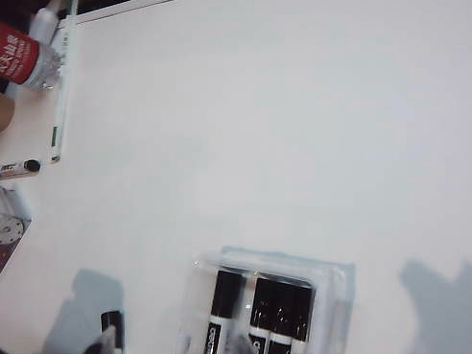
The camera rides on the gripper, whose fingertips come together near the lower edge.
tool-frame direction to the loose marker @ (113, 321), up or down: down
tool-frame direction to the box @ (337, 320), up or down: down
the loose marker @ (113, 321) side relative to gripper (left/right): left
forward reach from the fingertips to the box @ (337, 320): 11.8 cm
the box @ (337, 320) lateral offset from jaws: right 8.1 cm
